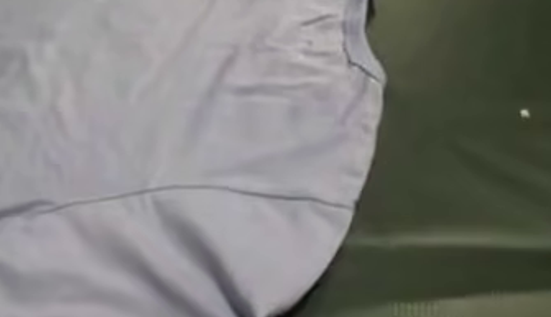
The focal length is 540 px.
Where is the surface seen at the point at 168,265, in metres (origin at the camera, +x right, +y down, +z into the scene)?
(-0.055, 0.055, 0.272)

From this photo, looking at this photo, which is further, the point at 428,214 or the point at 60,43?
the point at 60,43

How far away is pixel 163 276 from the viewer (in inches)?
10.53

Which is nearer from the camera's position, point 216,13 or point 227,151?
point 227,151

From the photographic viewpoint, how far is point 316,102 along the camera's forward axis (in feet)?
1.21

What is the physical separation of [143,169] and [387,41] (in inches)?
8.48

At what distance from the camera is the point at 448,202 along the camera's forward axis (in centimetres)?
31.1

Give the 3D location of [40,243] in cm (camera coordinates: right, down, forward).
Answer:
(-12.8, 4.6, 28.1)

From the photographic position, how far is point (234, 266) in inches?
10.60

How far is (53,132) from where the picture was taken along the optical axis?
0.36m

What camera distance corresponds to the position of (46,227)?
289 millimetres

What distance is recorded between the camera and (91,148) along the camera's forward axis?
34.5cm

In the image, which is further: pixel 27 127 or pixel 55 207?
pixel 27 127

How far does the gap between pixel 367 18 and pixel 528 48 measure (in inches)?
4.76

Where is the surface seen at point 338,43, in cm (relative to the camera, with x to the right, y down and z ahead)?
(4.5, -8.4, 41.6)

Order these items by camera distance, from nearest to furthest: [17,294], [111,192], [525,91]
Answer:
1. [17,294]
2. [111,192]
3. [525,91]

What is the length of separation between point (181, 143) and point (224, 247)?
0.09 meters

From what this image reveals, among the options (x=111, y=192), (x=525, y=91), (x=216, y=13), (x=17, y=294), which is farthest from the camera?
(x=216, y=13)

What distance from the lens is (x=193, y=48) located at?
1.380ft

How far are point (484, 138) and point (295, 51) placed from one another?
14.7 cm

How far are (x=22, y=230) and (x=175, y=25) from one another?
224 millimetres

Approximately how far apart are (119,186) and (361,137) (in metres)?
0.15

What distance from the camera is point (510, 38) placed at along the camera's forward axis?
1.391ft
